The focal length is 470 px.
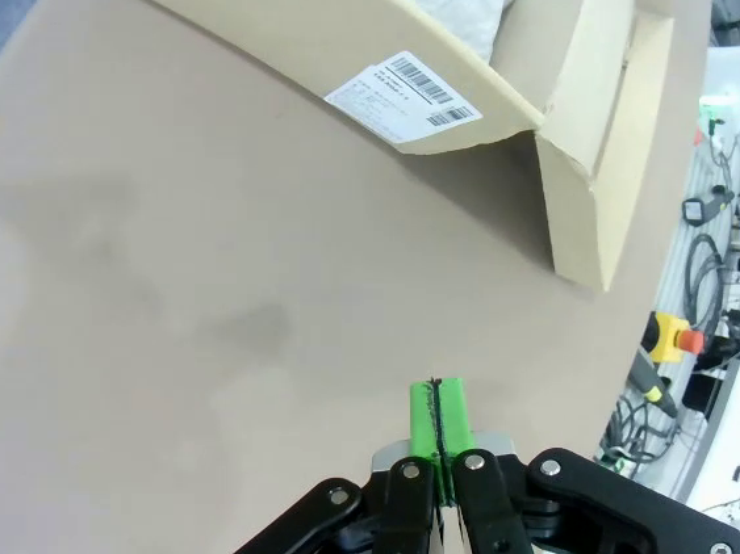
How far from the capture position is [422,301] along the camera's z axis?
315 millimetres

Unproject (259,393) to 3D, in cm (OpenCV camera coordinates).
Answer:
(-6.5, 6.8, 26.7)

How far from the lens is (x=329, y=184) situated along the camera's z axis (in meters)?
0.274

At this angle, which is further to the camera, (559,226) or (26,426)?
(559,226)

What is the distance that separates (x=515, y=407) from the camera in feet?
1.219

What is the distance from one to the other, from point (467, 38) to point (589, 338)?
299 mm

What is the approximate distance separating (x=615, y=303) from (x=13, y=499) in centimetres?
51.3

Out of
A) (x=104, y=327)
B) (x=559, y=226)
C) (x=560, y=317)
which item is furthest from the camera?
(x=560, y=317)

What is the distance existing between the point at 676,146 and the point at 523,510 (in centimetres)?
53.8

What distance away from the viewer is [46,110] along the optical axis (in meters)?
0.194

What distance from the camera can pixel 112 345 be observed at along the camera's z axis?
224 mm

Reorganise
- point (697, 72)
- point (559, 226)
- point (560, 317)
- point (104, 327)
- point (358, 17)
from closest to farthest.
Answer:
point (358, 17) < point (104, 327) < point (559, 226) < point (560, 317) < point (697, 72)

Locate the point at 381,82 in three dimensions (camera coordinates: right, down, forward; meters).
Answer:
(0.005, -0.092, 0.212)

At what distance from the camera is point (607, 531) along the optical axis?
81mm

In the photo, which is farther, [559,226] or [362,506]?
[559,226]

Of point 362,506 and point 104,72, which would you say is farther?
point 104,72

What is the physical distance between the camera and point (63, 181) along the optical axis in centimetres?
20.4

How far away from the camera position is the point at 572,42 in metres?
0.200

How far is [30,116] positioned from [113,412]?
0.542 feet

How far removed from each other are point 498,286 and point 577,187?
0.456 feet

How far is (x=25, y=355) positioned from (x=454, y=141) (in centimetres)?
25.2

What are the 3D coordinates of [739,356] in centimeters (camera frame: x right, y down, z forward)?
(75.6, 15.0, 75.6)

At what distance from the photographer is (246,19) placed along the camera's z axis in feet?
0.671
